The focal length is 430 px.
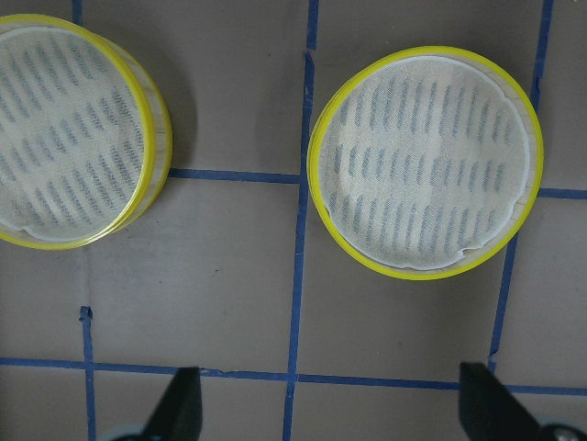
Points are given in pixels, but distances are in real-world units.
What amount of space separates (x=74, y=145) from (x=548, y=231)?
0.518 metres

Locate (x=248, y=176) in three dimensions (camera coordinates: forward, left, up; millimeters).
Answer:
(467, 52, 48)

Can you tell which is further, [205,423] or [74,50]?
[205,423]

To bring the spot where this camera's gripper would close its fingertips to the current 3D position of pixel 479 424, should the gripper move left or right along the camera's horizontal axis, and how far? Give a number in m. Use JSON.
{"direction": "right", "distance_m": 0.044}

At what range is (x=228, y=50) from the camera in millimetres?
441

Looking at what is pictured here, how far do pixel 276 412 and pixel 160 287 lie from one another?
20.8cm

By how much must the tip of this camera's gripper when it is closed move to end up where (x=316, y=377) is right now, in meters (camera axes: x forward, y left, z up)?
(0.352, -0.014, -0.130)

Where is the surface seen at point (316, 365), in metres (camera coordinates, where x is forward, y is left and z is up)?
(0.510, -0.026, -0.172)

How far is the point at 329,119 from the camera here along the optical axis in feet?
1.292

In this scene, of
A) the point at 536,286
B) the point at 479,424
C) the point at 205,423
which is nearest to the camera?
the point at 479,424

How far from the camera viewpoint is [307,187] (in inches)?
18.49

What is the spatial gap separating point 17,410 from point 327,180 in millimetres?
478

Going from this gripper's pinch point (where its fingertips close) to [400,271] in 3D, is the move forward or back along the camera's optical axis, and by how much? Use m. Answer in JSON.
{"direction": "forward", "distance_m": 0.271}

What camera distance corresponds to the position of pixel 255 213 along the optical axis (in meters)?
0.475

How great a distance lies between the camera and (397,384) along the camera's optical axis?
1.683 ft

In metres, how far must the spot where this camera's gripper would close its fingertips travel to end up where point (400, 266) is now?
0.301

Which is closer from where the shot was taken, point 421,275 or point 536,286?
point 421,275

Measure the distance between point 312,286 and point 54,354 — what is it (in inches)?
12.66

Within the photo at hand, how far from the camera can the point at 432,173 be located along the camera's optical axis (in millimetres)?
442

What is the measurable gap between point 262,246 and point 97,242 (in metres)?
0.187

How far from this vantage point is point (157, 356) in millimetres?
510

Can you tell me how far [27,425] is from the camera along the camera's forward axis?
532mm

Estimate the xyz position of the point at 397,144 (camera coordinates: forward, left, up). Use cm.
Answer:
(43.7, -10.5, 7.8)

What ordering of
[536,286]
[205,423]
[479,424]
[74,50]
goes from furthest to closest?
1. [205,423]
2. [536,286]
3. [74,50]
4. [479,424]

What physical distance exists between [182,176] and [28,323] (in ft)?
0.852

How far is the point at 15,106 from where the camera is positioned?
42.8 cm

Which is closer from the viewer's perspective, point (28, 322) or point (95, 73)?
point (95, 73)
